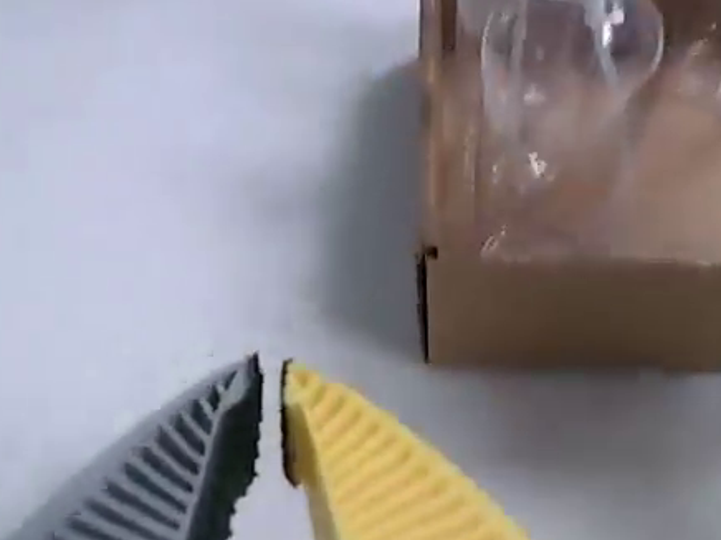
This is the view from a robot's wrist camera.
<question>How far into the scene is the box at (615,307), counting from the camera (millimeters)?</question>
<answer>It's about 199 mm away.</answer>
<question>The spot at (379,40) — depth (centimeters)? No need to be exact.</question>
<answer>31 cm, roughly.</answer>
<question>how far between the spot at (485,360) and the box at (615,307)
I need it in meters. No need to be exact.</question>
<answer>That's roughly 0.04 m.</answer>
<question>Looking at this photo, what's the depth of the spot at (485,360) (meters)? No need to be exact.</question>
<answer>0.22 m or so.</answer>
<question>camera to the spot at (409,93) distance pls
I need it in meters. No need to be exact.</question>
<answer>0.29 m.</answer>
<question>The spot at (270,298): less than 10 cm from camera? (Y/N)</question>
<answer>N</answer>
